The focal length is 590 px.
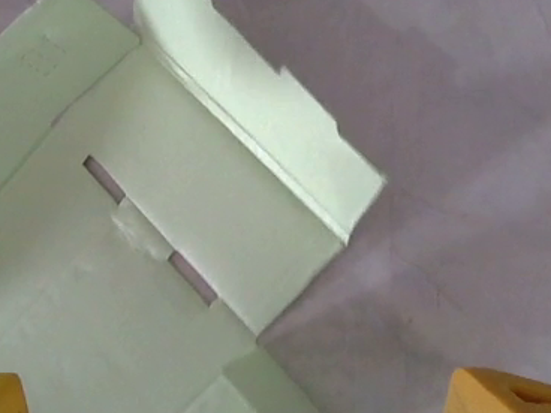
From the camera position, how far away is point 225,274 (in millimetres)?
184

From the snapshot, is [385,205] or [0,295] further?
[0,295]

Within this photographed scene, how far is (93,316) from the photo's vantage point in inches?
7.63

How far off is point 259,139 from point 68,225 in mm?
75

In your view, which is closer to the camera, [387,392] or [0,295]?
[387,392]

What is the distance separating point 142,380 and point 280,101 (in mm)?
102

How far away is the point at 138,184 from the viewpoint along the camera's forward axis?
7.61 inches

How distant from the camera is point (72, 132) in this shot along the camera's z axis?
0.20 m

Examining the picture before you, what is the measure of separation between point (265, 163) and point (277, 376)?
0.06 meters

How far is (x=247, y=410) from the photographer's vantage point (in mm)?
181

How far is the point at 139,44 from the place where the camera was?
0.20 meters

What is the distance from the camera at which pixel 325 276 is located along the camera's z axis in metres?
0.18

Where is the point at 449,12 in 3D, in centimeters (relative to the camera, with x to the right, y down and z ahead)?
(5.1, -5.7, 17.5)

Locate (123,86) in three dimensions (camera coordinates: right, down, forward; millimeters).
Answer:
(-52, -41, 197)

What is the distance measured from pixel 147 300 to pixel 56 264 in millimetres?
37

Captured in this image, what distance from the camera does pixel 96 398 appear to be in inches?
7.54

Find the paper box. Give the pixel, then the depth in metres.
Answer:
(53, 316), 0.197 metres
